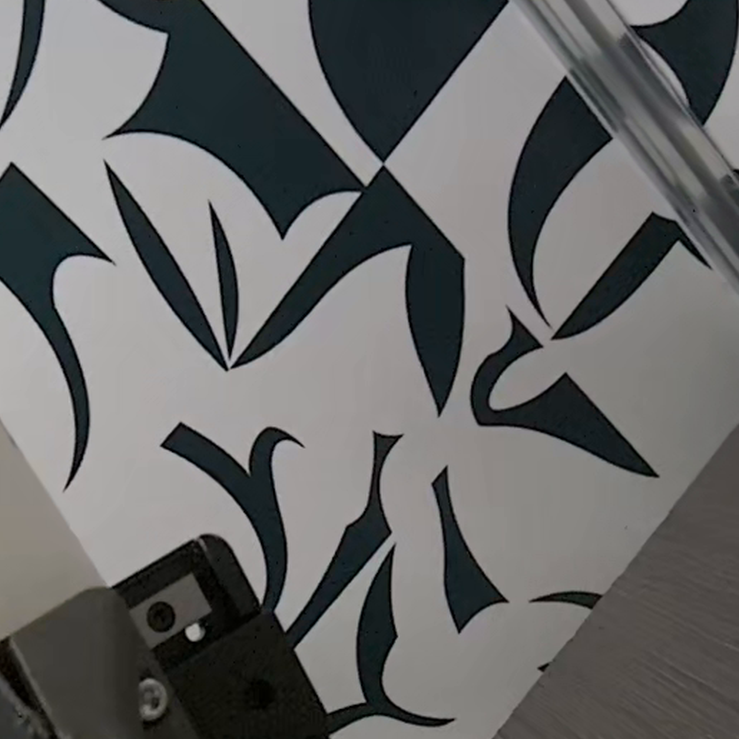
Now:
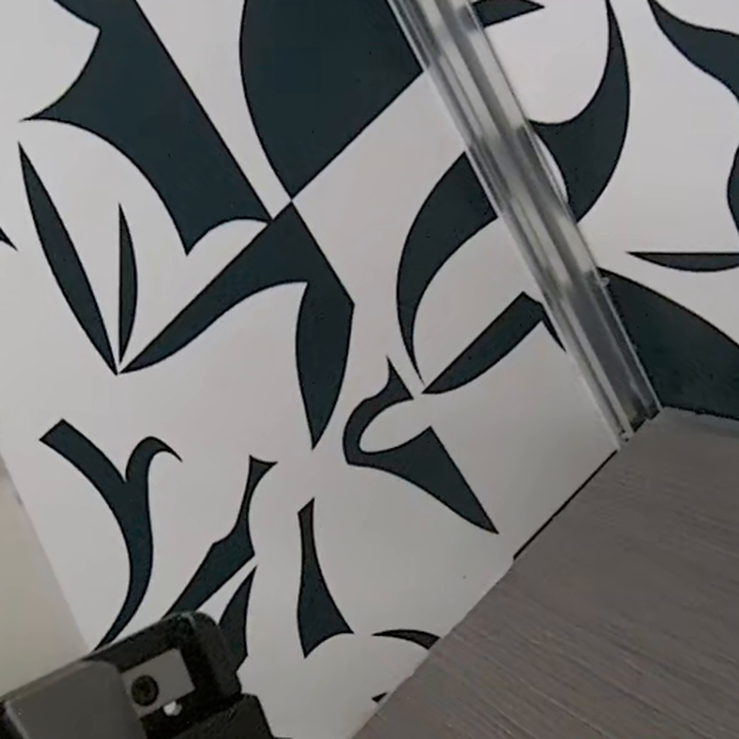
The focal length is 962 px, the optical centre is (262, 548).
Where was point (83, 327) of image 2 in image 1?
[188, 328]
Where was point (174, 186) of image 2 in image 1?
[261, 173]
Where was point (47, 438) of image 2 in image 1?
[168, 443]
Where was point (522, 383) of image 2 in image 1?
[664, 310]
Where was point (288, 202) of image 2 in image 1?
[380, 166]
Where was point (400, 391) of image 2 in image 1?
[527, 341]
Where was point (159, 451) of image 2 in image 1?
[280, 440]
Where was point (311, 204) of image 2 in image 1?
[404, 163]
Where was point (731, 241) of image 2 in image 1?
out of view
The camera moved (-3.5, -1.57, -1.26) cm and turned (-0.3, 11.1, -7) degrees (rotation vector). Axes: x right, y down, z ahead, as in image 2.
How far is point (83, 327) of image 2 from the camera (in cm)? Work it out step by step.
In image 1: (188, 328)
Lens distortion: small, but non-square pixels can throw off triangulation
Depth by eye: about 62.3 cm
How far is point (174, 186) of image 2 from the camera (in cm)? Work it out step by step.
In image 1: (261, 173)
Lens distortion: small, but non-square pixels can throw off triangulation
Depth by eye: about 62.3 cm
